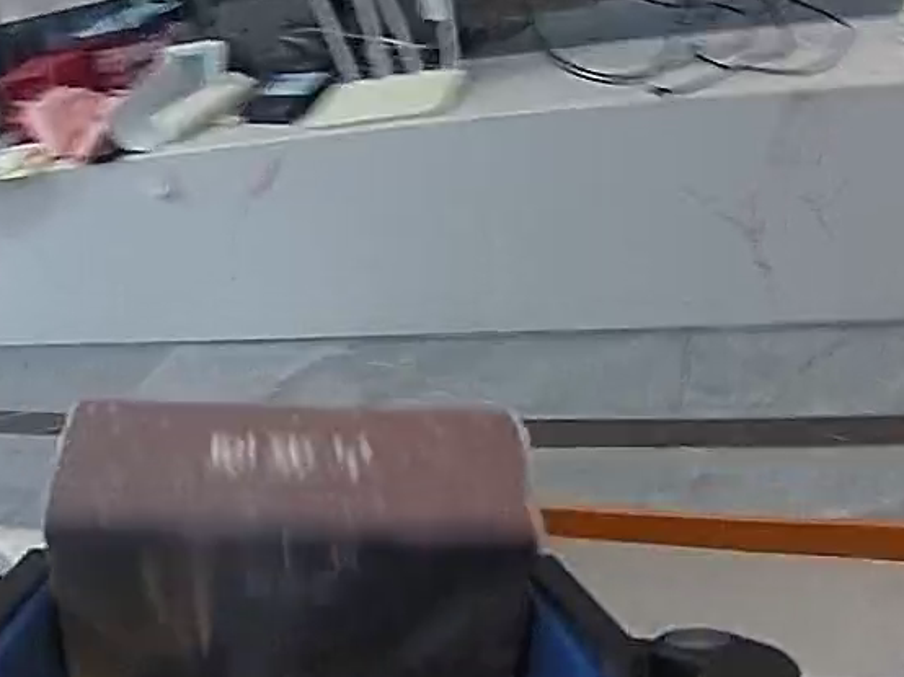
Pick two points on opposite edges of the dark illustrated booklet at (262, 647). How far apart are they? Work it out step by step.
Physical size ≈ 4.7 cm
Edges: (65, 644), (523, 653)
Size in the image = √((523 − 65)² + (653 − 644)²) = 458 px
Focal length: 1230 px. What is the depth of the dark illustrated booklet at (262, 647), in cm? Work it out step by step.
Depth = focal length × physical size / size in the image = 1230 × 4.7 / 458 = 12.6 cm
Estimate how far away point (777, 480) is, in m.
1.17
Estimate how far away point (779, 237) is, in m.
1.38
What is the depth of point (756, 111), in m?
1.32
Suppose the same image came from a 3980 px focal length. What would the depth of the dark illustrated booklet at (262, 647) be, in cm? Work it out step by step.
Depth = focal length × physical size / size in the image = 3980 × 4.7 / 458 = 40.8 cm
